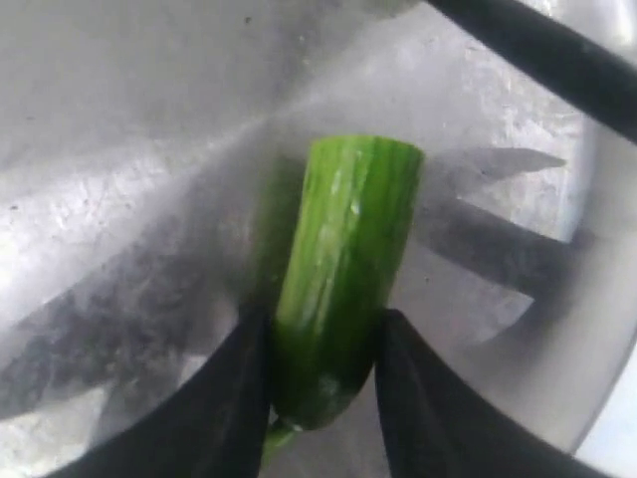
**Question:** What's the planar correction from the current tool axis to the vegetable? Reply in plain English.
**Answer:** Shift 0.2 inches right and 1.0 inches up.

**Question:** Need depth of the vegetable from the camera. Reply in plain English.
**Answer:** I'd say 3.9 inches.

